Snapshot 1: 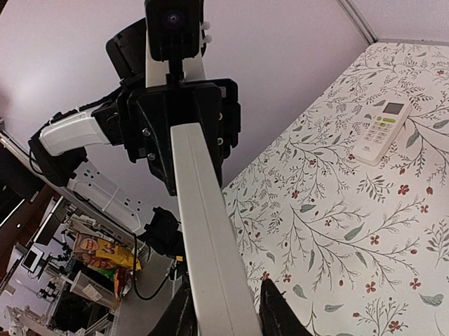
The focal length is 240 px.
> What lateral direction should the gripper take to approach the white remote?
right
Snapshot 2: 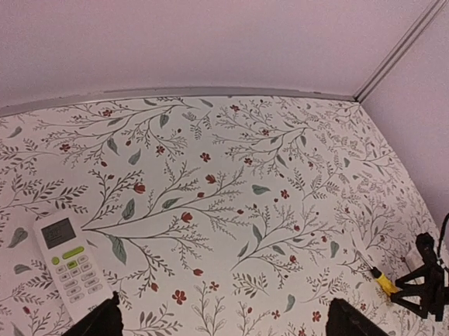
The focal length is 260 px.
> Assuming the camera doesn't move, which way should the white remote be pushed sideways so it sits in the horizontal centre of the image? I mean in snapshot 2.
right
